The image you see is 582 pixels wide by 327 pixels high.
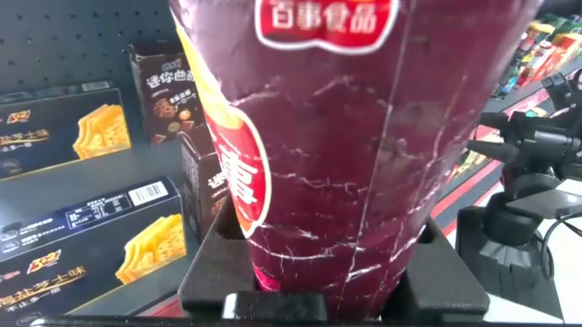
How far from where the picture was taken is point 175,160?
464 millimetres

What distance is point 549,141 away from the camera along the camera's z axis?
1.158 feet
